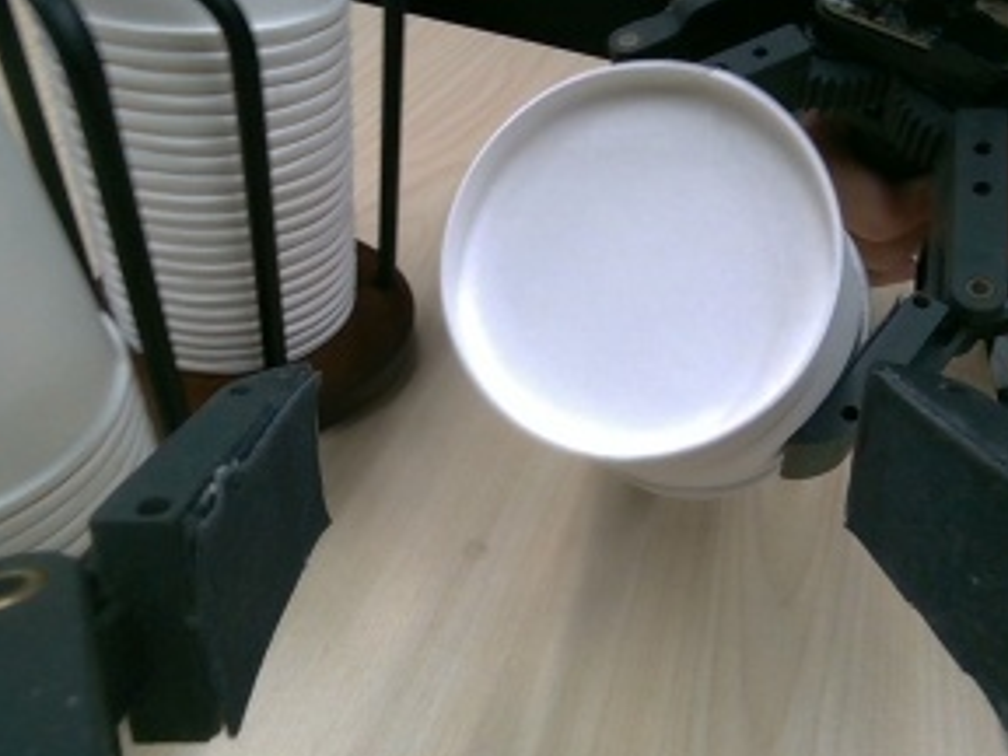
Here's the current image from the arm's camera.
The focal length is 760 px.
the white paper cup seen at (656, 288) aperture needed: 0.057 meters
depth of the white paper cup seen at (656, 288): 0.102 meters
